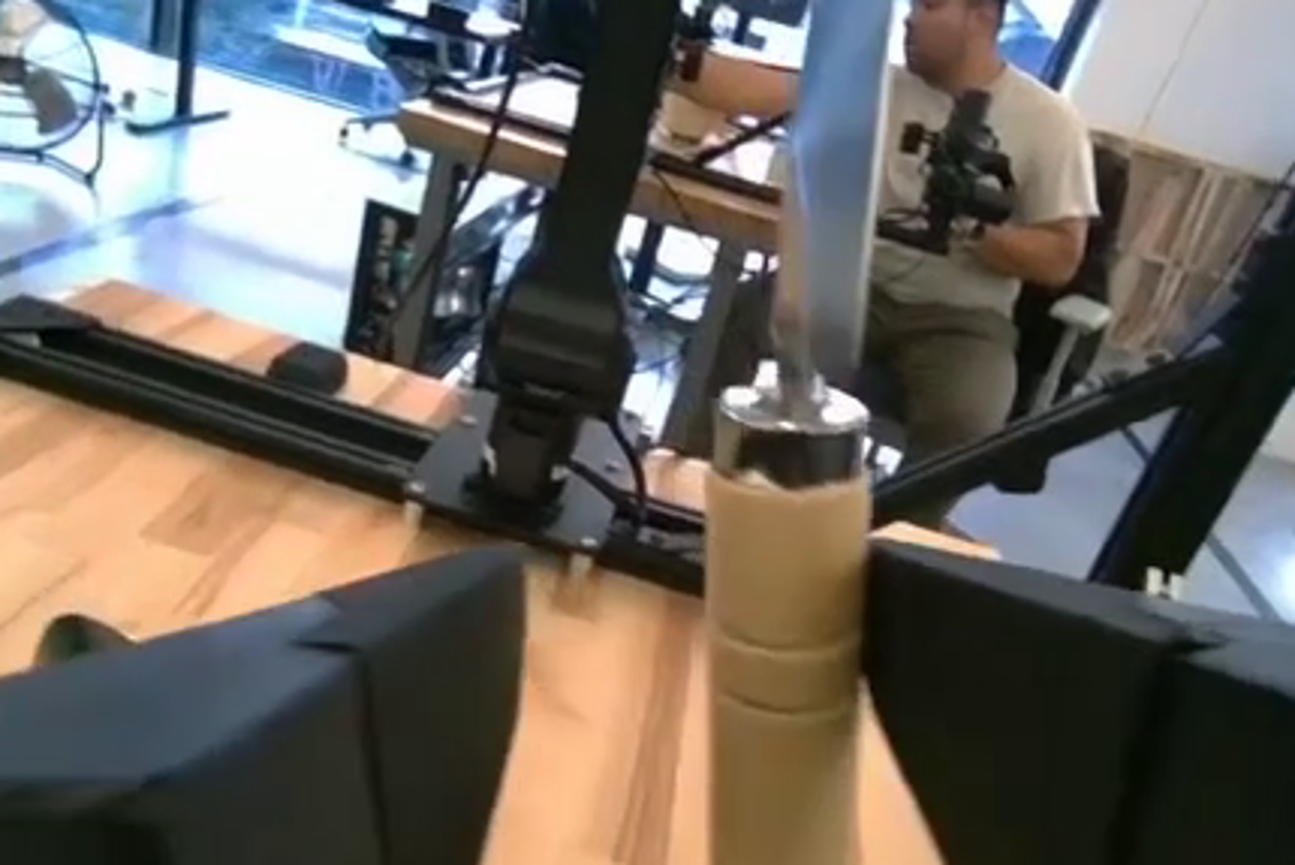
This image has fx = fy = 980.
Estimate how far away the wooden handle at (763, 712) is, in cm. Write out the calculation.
Physical span ≈ 1.5 cm
Endpoints: (712, 712), (856, 712)
Apparent span = 856 - 712 = 144 px
Depth = focal length · physical span / apparent span = 980 · 1.5 / 144 = 10.2 cm
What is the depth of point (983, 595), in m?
0.081
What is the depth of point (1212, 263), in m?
4.273
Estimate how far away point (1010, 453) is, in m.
0.544
